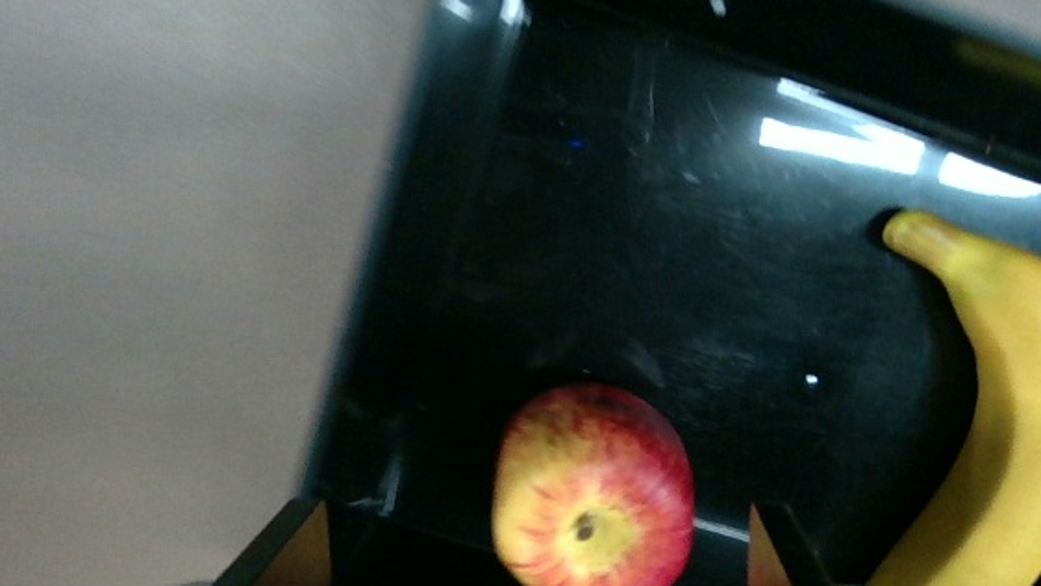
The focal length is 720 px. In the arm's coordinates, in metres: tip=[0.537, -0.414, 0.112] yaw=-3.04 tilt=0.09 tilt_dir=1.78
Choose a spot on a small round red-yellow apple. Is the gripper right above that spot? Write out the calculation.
Small round red-yellow apple: pixel (593, 497)
Spot straight below the gripper: (550, 421)
Error right in the picture ≈ 0.013 m
Error up in the picture ≈ -0.018 m
Picture right, in the arm's axes = (cos(yaw), sin(yaw)) = (cos(-3.04), sin(-3.04)) = (-0.995, -0.101)
Picture up, in the arm's axes = (-sin(yaw), cos(yaw)) = (0.101, -0.995)
Move = error right · picture right + error up · picture up = 0.013 · (-0.995, -0.101) + (-0.018) · (0.101, -0.995) = (-0.015, 0.017) m
New position = tip + move = (0.537, -0.414) + (-0.015, 0.017) = (0.522, -0.397) m
Length of the move = √((-0.015)² + 0.017²) = 0.023 m
Lined up (within 0.02 m)? 0.023 ≥ 0.02, so no
